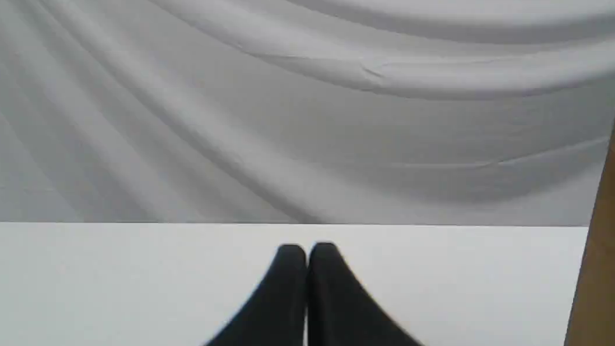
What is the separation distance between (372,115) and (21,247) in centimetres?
71.8

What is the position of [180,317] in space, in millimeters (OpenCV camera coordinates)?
(-127, 144, 530)

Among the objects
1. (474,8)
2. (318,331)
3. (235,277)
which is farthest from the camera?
(474,8)

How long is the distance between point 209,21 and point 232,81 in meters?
0.129

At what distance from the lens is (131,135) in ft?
3.766

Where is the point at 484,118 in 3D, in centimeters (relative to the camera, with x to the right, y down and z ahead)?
(38.8, -12.0, 115.4)

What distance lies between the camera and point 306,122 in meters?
1.135

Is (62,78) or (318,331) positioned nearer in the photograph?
(318,331)

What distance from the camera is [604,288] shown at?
0.372m

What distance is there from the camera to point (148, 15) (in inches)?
41.28

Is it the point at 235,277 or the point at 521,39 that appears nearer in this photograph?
the point at 235,277

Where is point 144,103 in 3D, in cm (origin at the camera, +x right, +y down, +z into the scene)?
(-35.0, -14.9, 111.9)

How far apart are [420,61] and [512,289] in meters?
0.612

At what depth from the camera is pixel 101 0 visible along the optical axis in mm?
1040

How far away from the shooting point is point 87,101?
1115mm

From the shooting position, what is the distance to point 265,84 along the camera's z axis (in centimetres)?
110.0

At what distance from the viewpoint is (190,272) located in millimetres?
613

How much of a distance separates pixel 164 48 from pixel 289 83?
0.876 feet

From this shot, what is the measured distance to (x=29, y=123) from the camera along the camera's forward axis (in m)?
1.120

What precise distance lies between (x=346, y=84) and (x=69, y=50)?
0.578 metres

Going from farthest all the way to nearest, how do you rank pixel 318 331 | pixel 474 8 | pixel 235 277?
pixel 474 8
pixel 235 277
pixel 318 331

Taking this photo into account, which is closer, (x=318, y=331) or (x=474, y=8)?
(x=318, y=331)

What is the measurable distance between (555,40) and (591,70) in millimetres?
110
